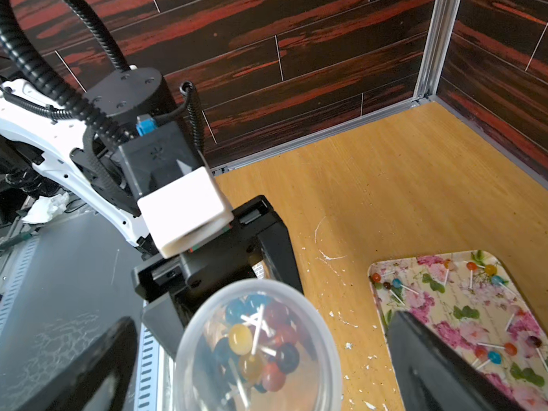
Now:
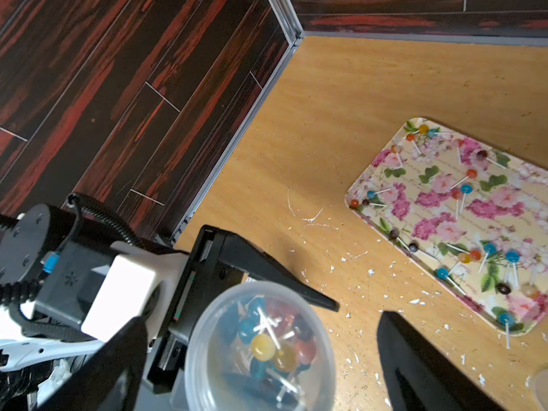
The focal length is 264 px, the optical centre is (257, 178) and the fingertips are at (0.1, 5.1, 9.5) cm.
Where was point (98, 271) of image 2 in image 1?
[181, 166]
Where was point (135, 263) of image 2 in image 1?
[213, 187]
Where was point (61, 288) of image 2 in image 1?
[145, 154]
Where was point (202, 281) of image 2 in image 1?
[232, 239]
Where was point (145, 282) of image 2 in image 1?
[210, 210]
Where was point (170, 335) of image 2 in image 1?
[177, 258]
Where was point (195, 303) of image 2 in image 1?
[215, 252]
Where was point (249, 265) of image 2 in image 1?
[276, 260]
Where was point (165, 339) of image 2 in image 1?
[171, 258]
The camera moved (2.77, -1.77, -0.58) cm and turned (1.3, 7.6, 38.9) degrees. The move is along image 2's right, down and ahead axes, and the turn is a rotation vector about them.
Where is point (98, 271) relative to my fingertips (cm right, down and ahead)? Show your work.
Match in image 1: (181, 166)
Lens distortion: small
Corrected for the turn = (181, 166) rotated by (-1.3, -7.6, -38.9) degrees = (156, 236)
Shift in x = 156 - 98 = 58 px
Pixels from centre = 156 - 257 = -101 px
Depth = (focal length * move right - pixels from centre * move ahead) / shift = (264 * 2.77 - (-101) * (-0.58)) / 58 = (731.28 - 58.58) / 58 = 672.7 / 58 = 11.6 cm
Right of the camera ~ -7.0 cm
Down from the camera ~ 3.8 cm
Offset = (right, down, depth) - fingertips = (-7.0, 3.8, 11.6) - (0.1, 5.1, 9.5) = (-7.1, -1.3, 2.1) cm
Between the fingers? no
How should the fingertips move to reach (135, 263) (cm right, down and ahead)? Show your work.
Match in image 1: (213, 187)
Lens distortion: small
Corrected for the turn = (213, 187) rotated by (-1.3, -7.6, -38.9) degrees = (197, 231)
Shift in x = 197 - 135 = 62 px
Pixels from centre = 197 - 257 = -60 px
Depth = (focal length * move right - pixels from centre * move ahead) / shift = (264 * 2.77 - (-60) * (-0.58)) / 62 = (731.28 - 34.8) / 62 = 696.48 / 62 = 11.2 cm
Right of the camera ~ -5.2 cm
Down from the camera ~ 3.4 cm
Offset = (right, down, depth) - fingertips = (-5.2, 3.4, 11.2) - (0.1, 5.1, 9.5) = (-5.3, -1.7, 1.7) cm
Between the fingers? no
